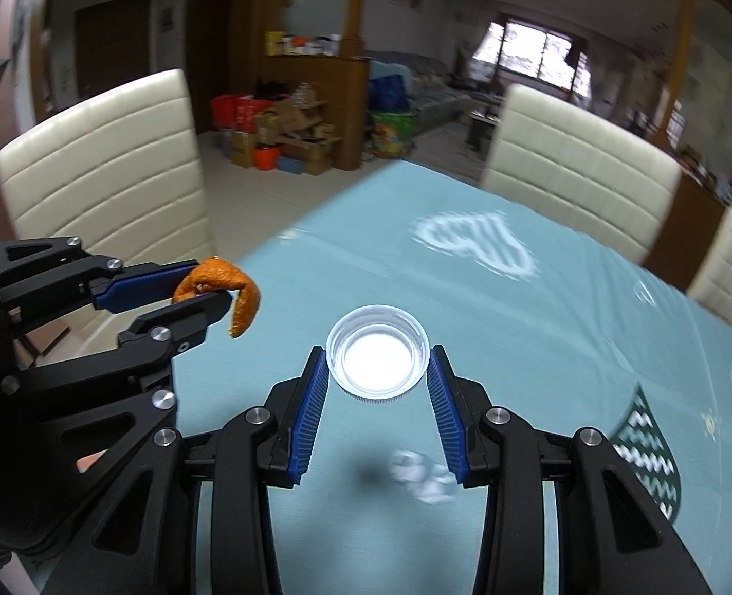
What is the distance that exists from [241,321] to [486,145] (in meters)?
3.214

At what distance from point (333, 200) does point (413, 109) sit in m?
2.699

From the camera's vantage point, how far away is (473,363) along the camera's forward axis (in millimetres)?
259

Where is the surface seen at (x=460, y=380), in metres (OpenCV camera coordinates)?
(0.030, 0.027, 0.097)

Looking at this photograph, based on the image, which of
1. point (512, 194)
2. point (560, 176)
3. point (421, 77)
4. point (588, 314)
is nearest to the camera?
point (588, 314)

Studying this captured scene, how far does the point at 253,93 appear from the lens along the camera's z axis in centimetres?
196.0

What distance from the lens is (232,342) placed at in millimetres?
255

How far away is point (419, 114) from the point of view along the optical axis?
263.7 cm

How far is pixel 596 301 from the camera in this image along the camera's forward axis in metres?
0.328

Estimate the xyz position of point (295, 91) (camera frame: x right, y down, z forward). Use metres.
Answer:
(-0.528, -1.496, 1.925)

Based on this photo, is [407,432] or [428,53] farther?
[428,53]

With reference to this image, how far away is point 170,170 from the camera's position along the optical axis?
476 mm

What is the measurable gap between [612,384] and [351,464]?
0.872 feet

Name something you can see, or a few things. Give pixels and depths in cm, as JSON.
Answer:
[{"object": "white plastic lid", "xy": [378, 358], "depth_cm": 12.8}, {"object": "small crumpled white scrap", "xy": [424, 476], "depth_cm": 19.1}]

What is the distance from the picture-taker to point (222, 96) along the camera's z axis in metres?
1.993

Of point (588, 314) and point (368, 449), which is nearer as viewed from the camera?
point (368, 449)

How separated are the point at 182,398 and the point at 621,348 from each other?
17.45 inches

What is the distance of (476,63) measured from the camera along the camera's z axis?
4.177m
